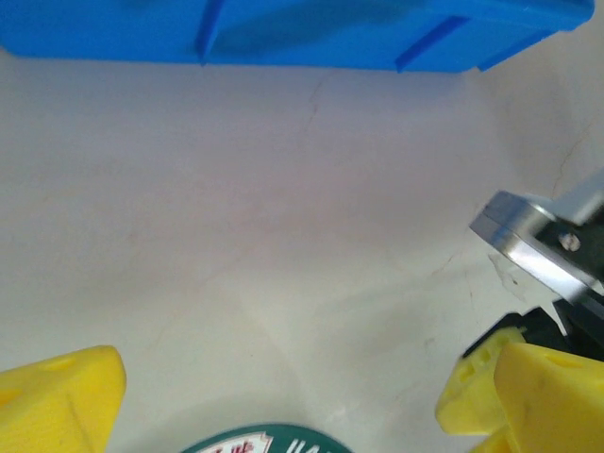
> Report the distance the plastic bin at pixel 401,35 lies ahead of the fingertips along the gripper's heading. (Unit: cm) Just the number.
19.2
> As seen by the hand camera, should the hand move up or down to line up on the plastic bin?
up
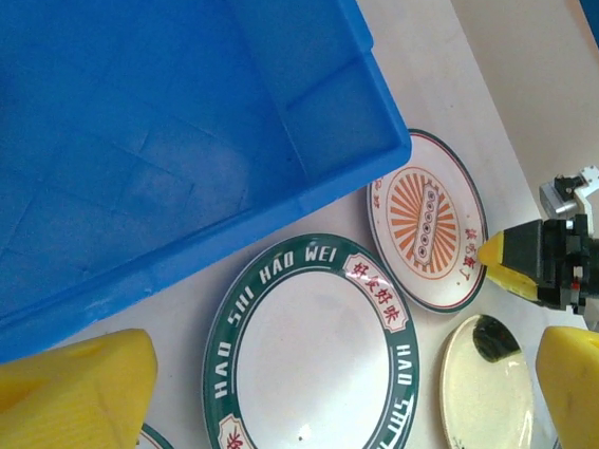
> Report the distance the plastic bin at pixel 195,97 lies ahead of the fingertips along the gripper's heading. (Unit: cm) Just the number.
21.0
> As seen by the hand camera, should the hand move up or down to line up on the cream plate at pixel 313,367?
down
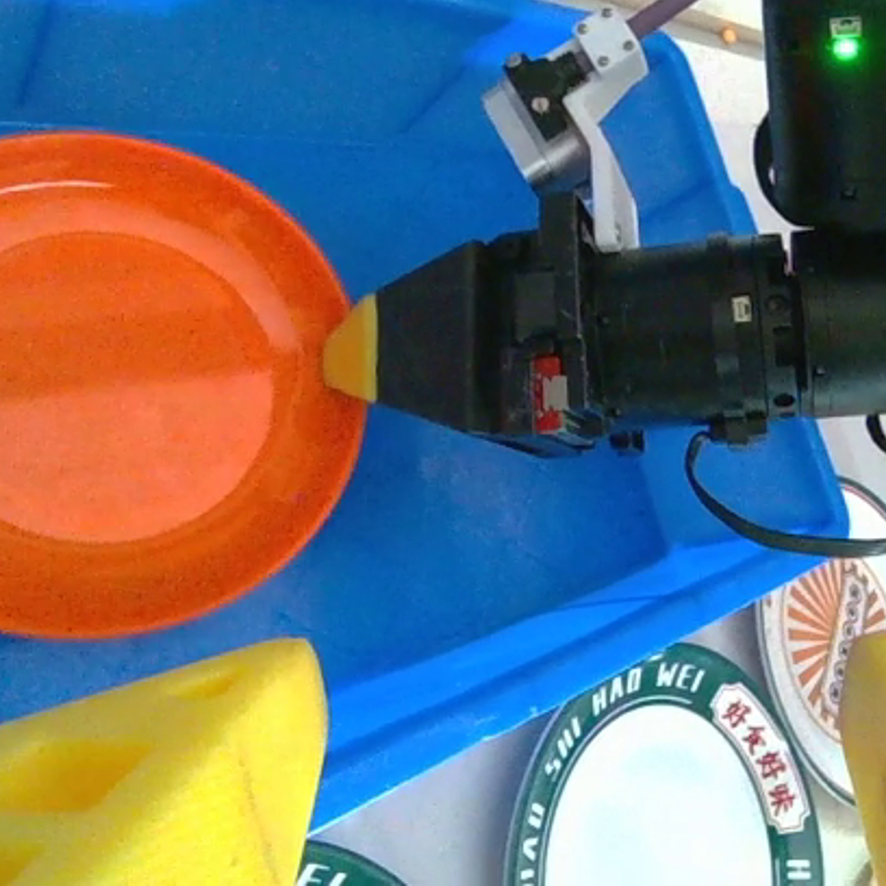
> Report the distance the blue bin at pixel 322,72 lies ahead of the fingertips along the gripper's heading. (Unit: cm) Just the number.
25.8
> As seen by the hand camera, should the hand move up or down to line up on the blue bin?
up
